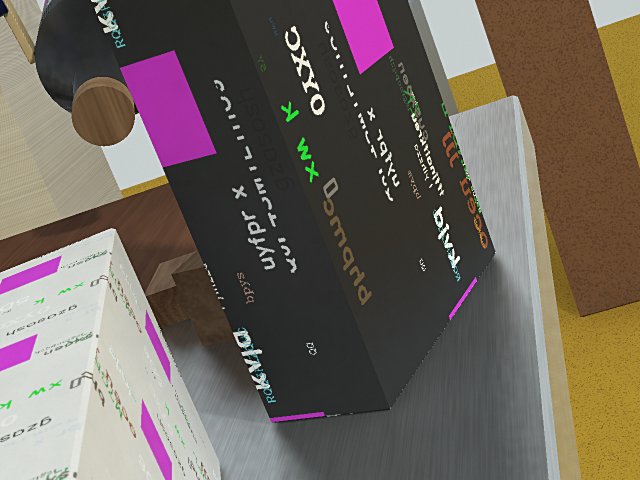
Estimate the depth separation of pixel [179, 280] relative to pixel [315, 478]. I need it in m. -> 0.109 metres
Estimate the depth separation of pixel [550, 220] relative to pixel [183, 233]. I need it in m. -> 1.671 metres
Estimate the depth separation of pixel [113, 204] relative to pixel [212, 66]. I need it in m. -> 0.395 metres
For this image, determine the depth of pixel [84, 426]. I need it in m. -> 0.178 metres
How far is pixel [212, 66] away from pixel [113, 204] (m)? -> 0.406 metres
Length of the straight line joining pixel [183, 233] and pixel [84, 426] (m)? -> 0.381 metres
